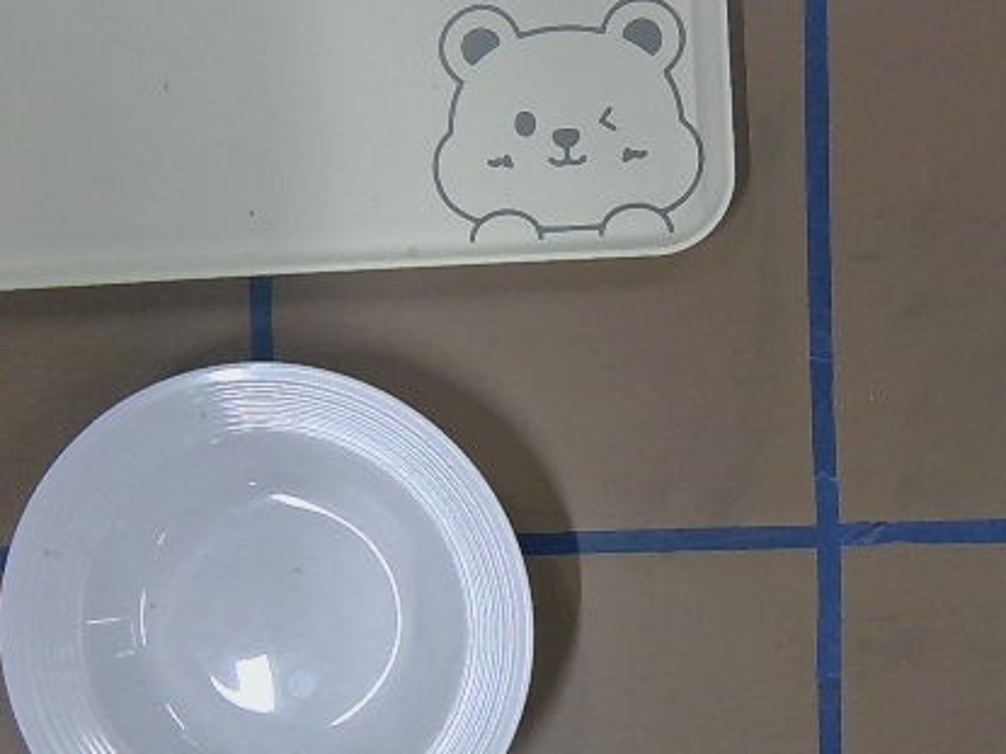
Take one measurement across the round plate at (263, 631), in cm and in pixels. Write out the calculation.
True size ≈ 22.3 cm
Edge pixels: (15, 714), (513, 538)
Size in pixels = √((513 − 15)² + (714 − 538)²) = 528 px
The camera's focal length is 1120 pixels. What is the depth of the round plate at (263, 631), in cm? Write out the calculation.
Depth = focal length × true size / size in pixels = 1120 × 22.3 / 528 = 47.3 cm
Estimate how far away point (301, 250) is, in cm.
48.2
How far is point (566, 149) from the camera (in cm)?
47.6
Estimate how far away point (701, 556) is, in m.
0.48
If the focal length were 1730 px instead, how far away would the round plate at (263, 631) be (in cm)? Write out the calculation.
Depth = focal length × true size / size in pixels = 1730 × 22.3 / 528 = 73.1 cm
